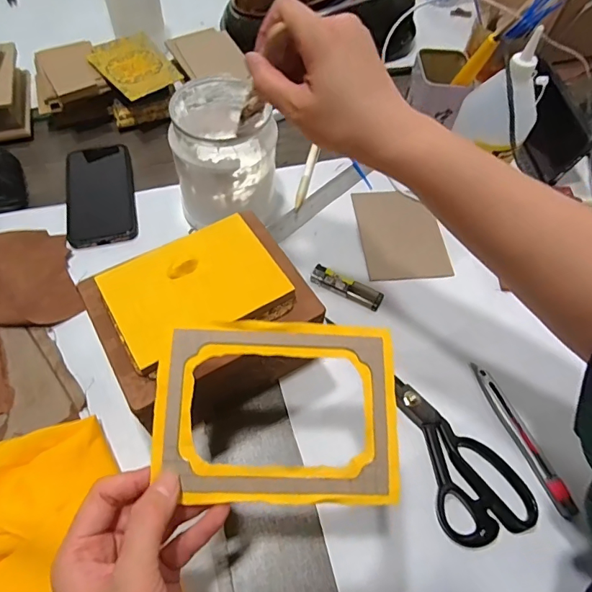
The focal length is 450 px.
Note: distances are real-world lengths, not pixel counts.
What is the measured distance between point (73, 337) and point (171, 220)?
186 mm

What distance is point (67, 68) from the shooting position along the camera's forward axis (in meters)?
0.61

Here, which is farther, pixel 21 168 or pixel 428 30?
pixel 428 30

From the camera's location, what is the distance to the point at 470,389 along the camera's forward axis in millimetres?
455

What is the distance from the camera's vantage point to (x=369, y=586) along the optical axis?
358mm

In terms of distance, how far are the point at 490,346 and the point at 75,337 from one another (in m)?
0.43

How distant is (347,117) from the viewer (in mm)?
309

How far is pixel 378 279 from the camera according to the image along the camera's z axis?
0.52 metres

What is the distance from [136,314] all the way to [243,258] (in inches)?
3.97

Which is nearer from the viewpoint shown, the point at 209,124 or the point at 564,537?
the point at 564,537

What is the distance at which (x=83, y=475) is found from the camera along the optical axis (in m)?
0.37

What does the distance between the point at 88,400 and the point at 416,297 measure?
36.0 cm

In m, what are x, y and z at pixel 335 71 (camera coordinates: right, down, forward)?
(0.026, -0.146, 0.301)

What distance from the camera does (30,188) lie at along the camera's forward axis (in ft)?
1.89

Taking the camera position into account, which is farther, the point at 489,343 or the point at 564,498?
the point at 489,343

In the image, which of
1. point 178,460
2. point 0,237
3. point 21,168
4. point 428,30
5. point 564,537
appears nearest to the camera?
point 178,460

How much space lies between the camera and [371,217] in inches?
22.31

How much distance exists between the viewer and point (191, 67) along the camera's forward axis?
651 millimetres

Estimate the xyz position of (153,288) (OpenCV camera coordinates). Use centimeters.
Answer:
(-11.9, -0.6, 36.7)

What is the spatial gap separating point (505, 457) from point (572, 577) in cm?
10.0

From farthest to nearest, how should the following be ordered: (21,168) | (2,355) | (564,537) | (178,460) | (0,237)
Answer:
(21,168) → (0,237) → (2,355) → (564,537) → (178,460)

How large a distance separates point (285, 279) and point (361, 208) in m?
0.24

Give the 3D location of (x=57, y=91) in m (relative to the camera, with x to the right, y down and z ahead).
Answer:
(-0.317, -0.270, 0.586)
